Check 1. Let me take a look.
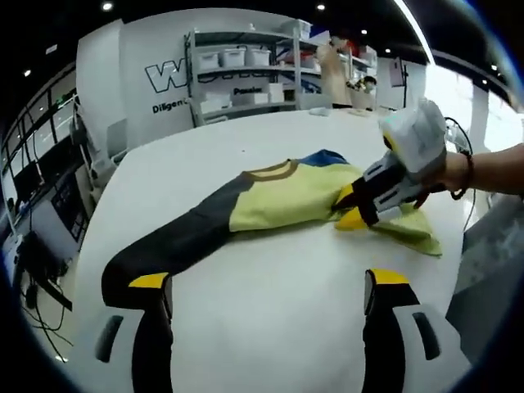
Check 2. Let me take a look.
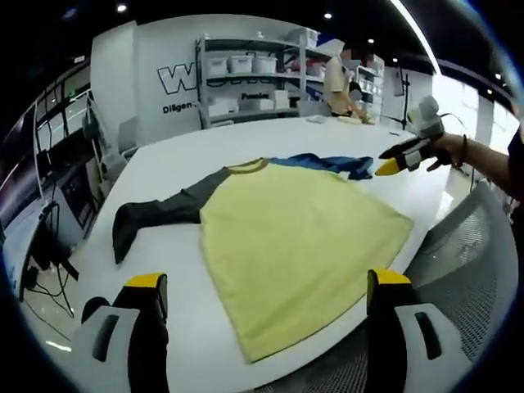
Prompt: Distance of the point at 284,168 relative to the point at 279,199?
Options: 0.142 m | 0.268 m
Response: 0.142 m

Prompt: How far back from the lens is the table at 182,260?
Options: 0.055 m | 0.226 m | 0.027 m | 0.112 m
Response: 0.226 m

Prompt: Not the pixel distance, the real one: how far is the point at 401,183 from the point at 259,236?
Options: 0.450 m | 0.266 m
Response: 0.450 m

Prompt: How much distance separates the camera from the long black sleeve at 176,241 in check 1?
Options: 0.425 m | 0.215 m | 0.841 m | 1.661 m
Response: 0.215 m

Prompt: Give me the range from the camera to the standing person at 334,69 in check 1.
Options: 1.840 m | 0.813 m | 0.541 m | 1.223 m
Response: 1.223 m

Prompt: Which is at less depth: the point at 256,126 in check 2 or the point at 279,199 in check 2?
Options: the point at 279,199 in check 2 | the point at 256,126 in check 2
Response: the point at 279,199 in check 2

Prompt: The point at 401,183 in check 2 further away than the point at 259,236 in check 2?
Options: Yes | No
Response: Yes

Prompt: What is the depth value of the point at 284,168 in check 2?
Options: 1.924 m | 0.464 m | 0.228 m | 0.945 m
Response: 0.464 m

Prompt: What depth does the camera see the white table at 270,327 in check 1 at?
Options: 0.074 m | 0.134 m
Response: 0.134 m

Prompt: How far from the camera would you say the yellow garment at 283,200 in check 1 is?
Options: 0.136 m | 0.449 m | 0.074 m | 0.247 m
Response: 0.247 m

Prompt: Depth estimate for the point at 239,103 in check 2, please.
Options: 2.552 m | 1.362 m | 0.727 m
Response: 2.552 m

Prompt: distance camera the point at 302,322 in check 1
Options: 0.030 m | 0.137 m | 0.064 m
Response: 0.137 m

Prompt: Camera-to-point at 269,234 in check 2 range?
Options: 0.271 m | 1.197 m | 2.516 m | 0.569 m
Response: 0.271 m

